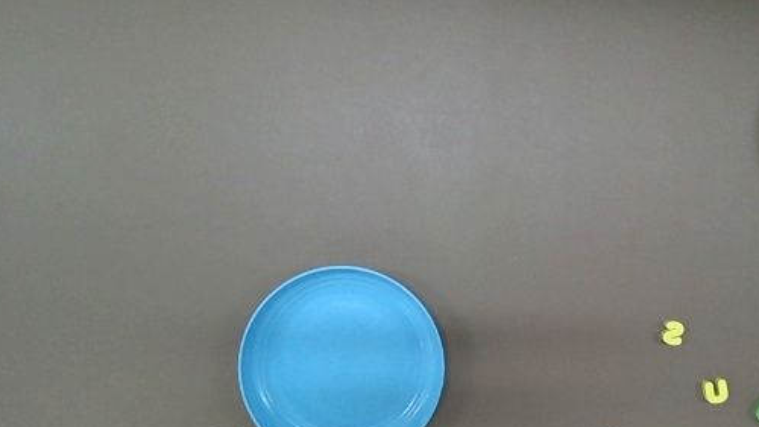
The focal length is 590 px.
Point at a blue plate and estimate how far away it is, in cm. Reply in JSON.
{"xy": [340, 357], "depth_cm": 58.7}
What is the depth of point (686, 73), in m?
0.600
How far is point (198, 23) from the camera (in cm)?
57.6
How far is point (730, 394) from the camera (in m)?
0.610
